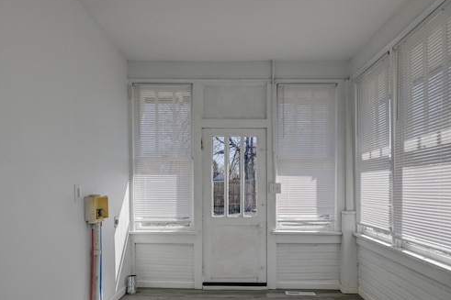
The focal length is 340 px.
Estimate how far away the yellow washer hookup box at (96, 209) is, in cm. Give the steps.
Endpoints: (96, 194), (96, 224)
True span ≈ 28.2 cm
Span in pixels = 224 − 194 = 30 px
Distance = focal length × true span ÷ span in pixels = 340 × 28.2 ÷ 30 = 319.6 cm
